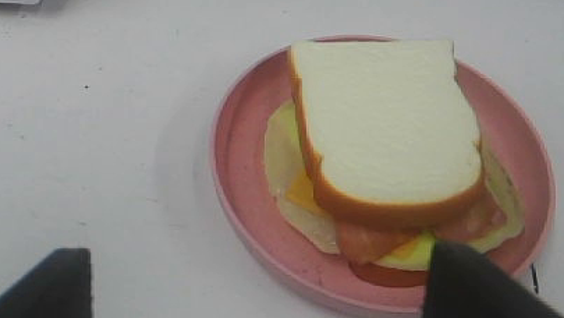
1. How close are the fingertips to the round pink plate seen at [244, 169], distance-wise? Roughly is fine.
31 centimetres
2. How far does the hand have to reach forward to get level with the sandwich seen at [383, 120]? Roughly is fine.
27 centimetres
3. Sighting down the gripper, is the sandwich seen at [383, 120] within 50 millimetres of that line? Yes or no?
No
